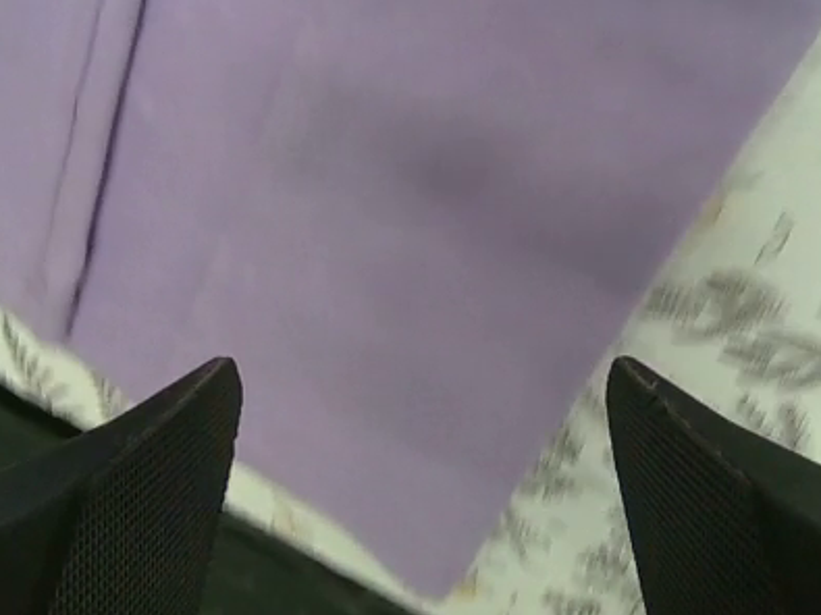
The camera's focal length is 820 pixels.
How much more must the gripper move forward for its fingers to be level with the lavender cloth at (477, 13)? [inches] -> 3.3 inches
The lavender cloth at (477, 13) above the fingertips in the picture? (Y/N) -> Y
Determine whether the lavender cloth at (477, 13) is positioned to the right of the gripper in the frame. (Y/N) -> Y
